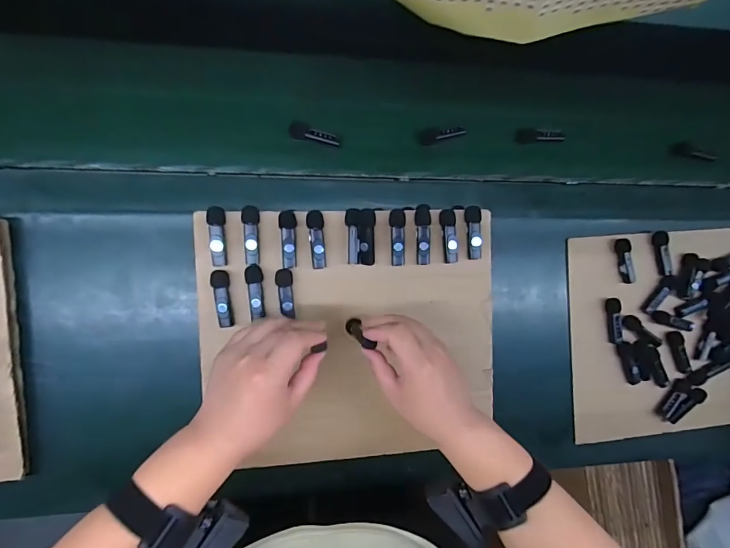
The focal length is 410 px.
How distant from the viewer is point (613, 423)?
0.577 m

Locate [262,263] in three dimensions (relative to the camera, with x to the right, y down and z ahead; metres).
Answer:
(-0.115, -0.011, 0.467)

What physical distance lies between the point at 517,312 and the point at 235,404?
0.402 meters

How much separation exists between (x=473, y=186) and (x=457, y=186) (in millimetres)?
21

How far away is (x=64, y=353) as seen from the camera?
493 millimetres

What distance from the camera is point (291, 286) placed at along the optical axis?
0.472 meters

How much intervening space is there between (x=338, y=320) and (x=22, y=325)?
373mm

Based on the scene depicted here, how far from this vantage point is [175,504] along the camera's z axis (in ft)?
0.976

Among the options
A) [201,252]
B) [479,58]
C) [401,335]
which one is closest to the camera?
[401,335]

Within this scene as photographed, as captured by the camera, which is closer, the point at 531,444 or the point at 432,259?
the point at 432,259

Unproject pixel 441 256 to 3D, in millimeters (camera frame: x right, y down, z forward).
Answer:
(93, -20, 492)

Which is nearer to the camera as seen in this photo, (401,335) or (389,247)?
(401,335)

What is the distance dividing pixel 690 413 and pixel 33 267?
0.896m

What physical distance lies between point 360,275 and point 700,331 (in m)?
0.520

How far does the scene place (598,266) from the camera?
23.04 inches

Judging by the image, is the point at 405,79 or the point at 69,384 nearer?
the point at 69,384

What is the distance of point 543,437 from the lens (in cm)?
57.8

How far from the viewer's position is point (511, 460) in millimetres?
350

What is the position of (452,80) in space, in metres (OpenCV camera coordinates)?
(0.120, -0.262, 0.565)

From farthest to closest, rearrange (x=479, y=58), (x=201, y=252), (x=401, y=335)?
(x=479, y=58)
(x=201, y=252)
(x=401, y=335)

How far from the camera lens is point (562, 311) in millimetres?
567

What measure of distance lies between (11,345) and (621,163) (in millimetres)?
838

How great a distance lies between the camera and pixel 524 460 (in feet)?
1.160
